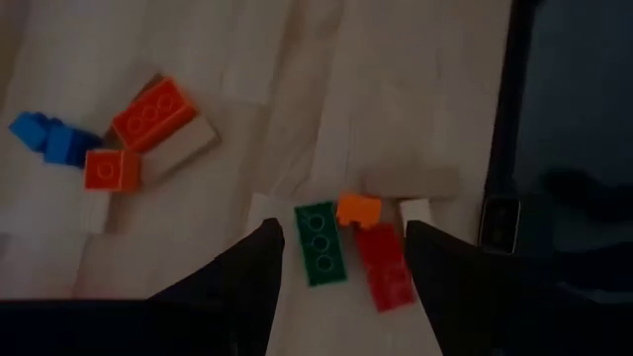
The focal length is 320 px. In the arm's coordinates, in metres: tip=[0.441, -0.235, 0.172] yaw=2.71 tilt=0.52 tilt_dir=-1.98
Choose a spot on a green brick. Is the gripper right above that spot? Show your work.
Green brick: at (319, 241)
Where the gripper would land: (334, 236)
Offset right in the image ≈ -0.011 m
Offset up in the image ≈ -0.004 m
Image right, in the arm's axes = (cos(yaw), sin(yaw)) = (cos(2.71), sin(2.71)) = (-0.908, 0.418)
Image up, in the arm's axes = (-sin(yaw), cos(yaw)) = (-0.418, -0.908)
Move = offset right × image right + offset up × image up = -0.011 × (-0.908, 0.418) + (-0.004) × (-0.418, -0.908) = (0.012, -0.001) m
New position = tip + move = (0.441, -0.235) + (0.012, -0.001) = (0.453, -0.236) m
Length of the move = √(0.012² + (-0.001)²) = 0.012 m
Lined up (within 0.02 m)? 0.012 < 0.02, so yes
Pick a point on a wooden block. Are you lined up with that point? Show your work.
Wooden block: at (194, 137)
Where the gripper would land: (334, 236)
Offset right in the image ≈ -0.119 m
Offset up in the image ≈ 0.084 m
Image right, in the arm's axes = (cos(yaw), sin(yaw)) = (cos(2.71), sin(2.71)) = (-0.908, 0.418)
Image up, in the arm's axes = (-sin(yaw), cos(yaw)) = (-0.418, -0.908)
Move = offset right × image right + offset up × image up = -0.119 × (-0.908, 0.418) + 0.084 × (-0.418, -0.908) = (0.073, -0.126) m
New position = tip + move = (0.441, -0.235) + (0.073, -0.126) = (0.514, -0.361) m
Length of the move = √(0.073² + (-0.126)²) = 0.146 m
Lined up (within 0.02 m)? 0.146 ≥ 0.02, so no
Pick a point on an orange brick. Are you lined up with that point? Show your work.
Orange brick: at (161, 110)
Where the gripper would land: (334, 236)
Offset right in the image ≈ -0.146 m
Offset up in the image ≈ 0.107 m
Image right, in the arm's axes = (cos(yaw), sin(yaw)) = (cos(2.71), sin(2.71)) = (-0.908, 0.418)
Image up, in the arm's axes = (-sin(yaw), cos(yaw)) = (-0.418, -0.908)
Move = offset right × image right + offset up × image up = -0.146 × (-0.908, 0.418) + 0.107 × (-0.418, -0.908) = (0.088, -0.158) m
New position = tip + move = (0.441, -0.235) + (0.088, -0.158) = (0.529, -0.393) m
Length of the move = √(0.088² + (-0.158)²) = 0.181 m
Lined up (within 0.02 m)? 0.181 ≥ 0.02, so no
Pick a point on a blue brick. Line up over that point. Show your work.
Blue brick: at (27, 128)
Where the gripper would land: (334, 236)
Offset right in the image ≈ -0.253 m
Offset up in the image ≈ 0.088 m
Image right, in the arm's axes = (cos(yaw), sin(yaw)) = (cos(2.71), sin(2.71)) = (-0.908, 0.418)
Image up, in the arm's axes = (-sin(yaw), cos(yaw)) = (-0.418, -0.908)
Move = offset right × image right + offset up × image up = -0.253 × (-0.908, 0.418) + 0.088 × (-0.418, -0.908) = (0.193, -0.186) m
New position = tip + move = (0.441, -0.235) + (0.193, -0.186) = (0.634, -0.421) m
Length of the move = √(0.193² + (-0.186)²) = 0.268 m
Lined up to begin with (within 0.02 m)? 0.268 ≥ 0.02, so no
